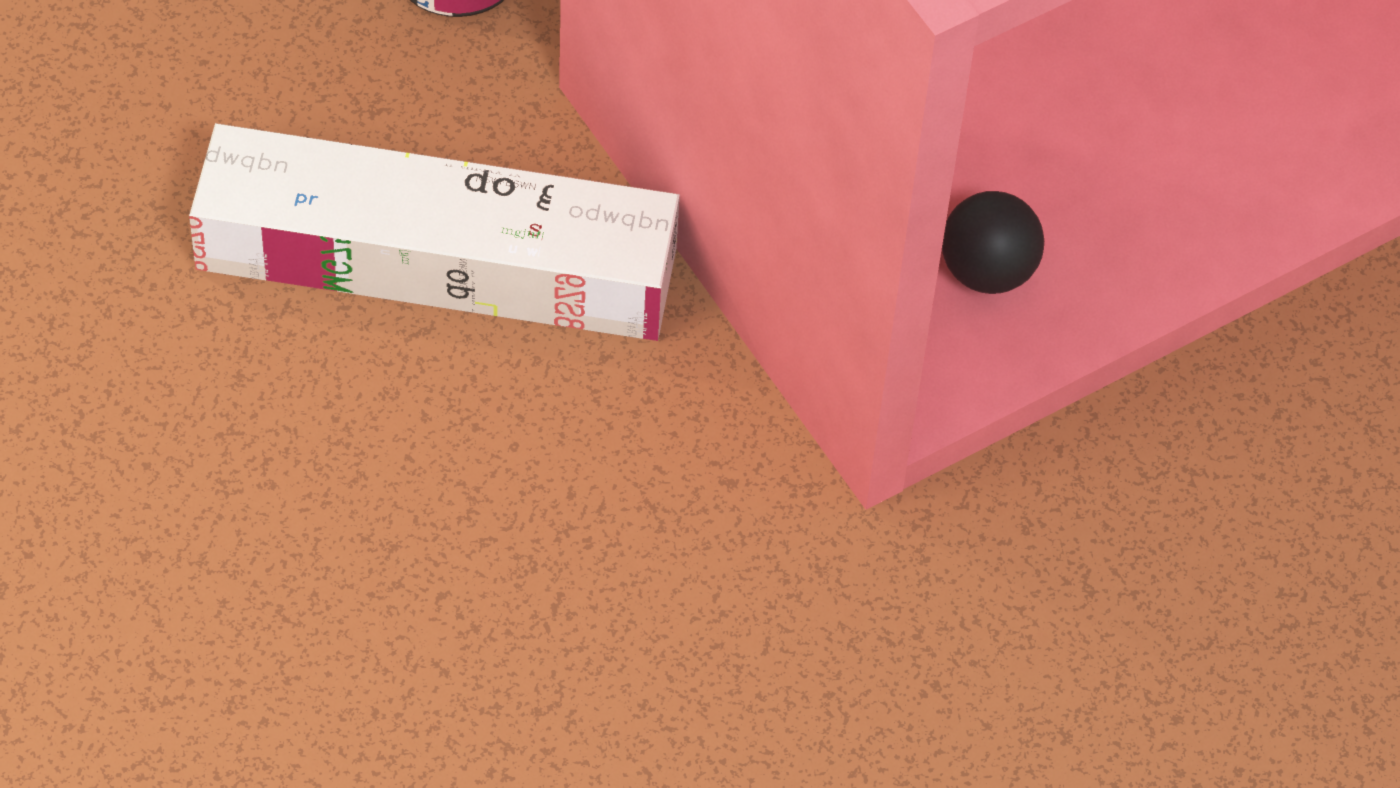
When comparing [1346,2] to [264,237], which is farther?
[1346,2]

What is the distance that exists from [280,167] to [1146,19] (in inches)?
14.23

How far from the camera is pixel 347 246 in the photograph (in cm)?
153.0

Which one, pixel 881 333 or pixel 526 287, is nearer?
pixel 881 333

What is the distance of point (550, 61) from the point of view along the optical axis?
1623 millimetres

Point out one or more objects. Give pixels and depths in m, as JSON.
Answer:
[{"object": "ball", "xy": [993, 242], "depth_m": 1.519}]

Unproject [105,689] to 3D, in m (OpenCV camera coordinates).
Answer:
(-0.218, 0.109, 1.460)

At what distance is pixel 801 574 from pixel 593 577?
7.8cm

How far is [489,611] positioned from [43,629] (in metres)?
0.165

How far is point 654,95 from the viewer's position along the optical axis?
4.991 feet

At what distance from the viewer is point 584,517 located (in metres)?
1.507

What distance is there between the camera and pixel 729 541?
1.504 m

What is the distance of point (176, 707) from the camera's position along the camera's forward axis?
1457 millimetres

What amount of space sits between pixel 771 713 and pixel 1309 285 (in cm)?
29.2

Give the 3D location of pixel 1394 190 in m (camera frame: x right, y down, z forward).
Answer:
(0.277, -0.081, 1.585)

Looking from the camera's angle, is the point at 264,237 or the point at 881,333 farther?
the point at 264,237

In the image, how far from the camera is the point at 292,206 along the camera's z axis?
1533 millimetres

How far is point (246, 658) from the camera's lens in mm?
1469
